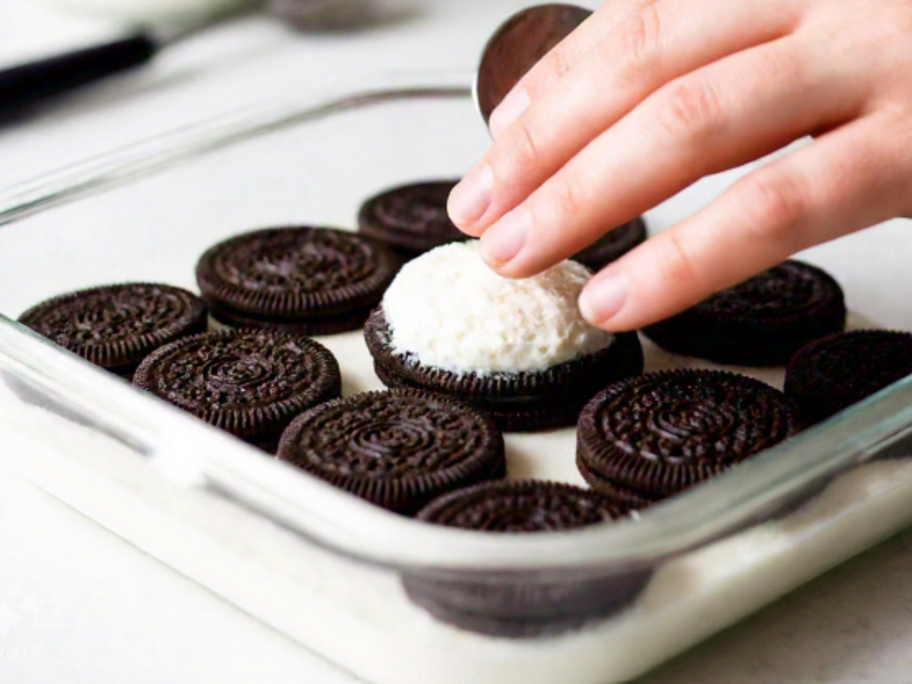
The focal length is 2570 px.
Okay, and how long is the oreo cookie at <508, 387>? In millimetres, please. 44
